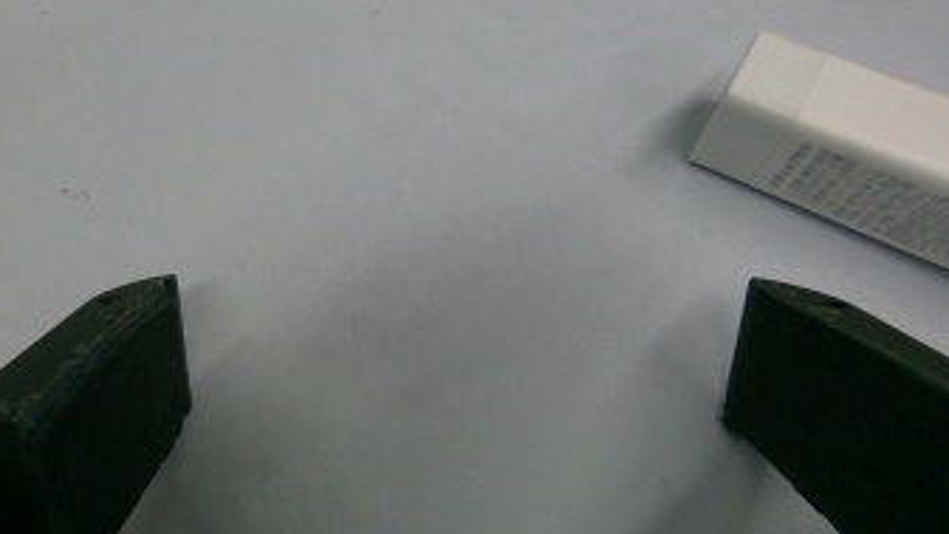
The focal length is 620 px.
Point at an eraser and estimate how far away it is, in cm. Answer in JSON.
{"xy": [860, 159], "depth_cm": 10.0}
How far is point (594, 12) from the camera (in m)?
0.139
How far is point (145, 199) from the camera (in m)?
0.120
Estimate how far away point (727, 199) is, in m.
0.117
